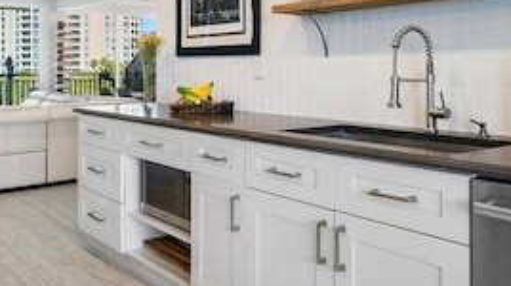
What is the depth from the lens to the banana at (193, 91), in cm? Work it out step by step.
Edges: (176, 92), (214, 87)
Physical size across the view ≈ 24.6 cm
Size in the image = √((214 − 176)² + (92 − 87)²) = 38 px
Focal length ≈ 570 px
Distance from the camera = focal length × physical size / size in the image = 570 × 24.6 / 38 = 369.0 cm
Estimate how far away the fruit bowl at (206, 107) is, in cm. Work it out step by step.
Edges: (170, 108), (234, 108)
Physical size across the view ≈ 39.2 cm
Size in the image = 234 − 170 = 64 px
Distance from the camera = focal length × physical size / size in the image = 570 × 39.2 / 64 = 349.1 cm
